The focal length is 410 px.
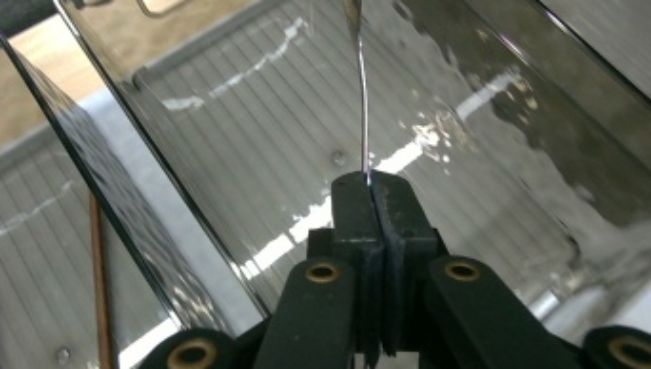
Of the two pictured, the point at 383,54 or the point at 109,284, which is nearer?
the point at 109,284

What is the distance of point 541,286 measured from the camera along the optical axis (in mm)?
220

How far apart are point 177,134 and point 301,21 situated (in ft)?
0.368

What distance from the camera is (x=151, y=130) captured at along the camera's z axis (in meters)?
0.258

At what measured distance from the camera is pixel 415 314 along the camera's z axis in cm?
6.7

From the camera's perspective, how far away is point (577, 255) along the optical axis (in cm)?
22.4

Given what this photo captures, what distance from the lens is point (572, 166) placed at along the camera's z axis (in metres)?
0.197

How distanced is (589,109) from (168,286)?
0.642 feet

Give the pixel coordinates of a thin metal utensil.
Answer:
[364, 92]

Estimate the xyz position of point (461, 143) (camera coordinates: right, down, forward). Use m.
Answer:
(0.082, -0.025, 0.247)

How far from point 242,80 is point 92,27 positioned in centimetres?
8.7

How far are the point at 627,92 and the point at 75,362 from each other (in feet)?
0.954

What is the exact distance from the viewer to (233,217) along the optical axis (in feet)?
0.774

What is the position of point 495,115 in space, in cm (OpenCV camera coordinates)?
(9.6, -3.9, 22.9)

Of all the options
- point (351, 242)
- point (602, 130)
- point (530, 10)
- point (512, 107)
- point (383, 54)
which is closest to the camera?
point (351, 242)

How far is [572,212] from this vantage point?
21.9 cm

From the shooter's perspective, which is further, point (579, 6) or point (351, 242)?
point (579, 6)

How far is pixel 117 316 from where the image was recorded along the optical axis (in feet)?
0.724
